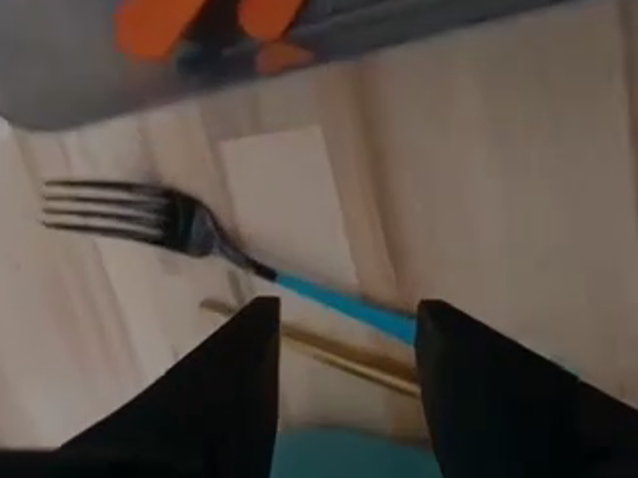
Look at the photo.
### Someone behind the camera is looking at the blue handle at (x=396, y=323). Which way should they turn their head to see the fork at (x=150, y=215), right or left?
left

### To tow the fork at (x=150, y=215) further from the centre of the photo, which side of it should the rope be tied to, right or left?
left

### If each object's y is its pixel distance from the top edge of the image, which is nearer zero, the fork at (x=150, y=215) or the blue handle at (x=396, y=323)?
the fork

